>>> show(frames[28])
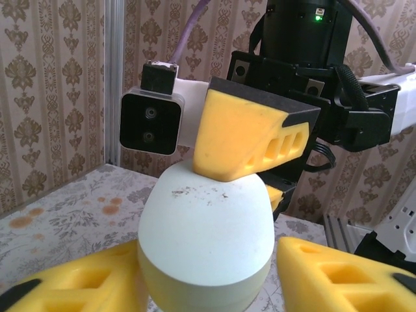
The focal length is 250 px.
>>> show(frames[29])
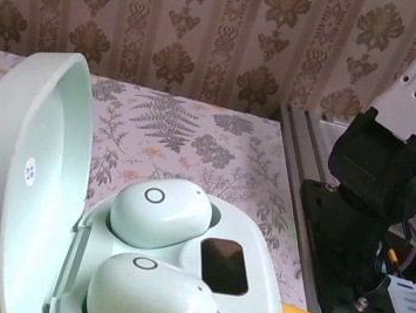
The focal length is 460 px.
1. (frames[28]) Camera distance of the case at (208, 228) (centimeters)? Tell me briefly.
Looks like 7.0 cm.
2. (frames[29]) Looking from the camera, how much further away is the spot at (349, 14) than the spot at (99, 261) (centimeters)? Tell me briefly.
The spot at (349, 14) is 60.9 cm farther back.
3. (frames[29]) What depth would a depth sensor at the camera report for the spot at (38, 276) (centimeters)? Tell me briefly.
Its depth is about 7.7 cm.
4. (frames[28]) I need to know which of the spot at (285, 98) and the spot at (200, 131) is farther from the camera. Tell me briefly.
The farther one is the spot at (285, 98).
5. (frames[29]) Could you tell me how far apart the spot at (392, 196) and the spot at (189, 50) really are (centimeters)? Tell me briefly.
41.8 cm or so.
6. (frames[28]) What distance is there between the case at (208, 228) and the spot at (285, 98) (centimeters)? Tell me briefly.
I get 7.5 cm.
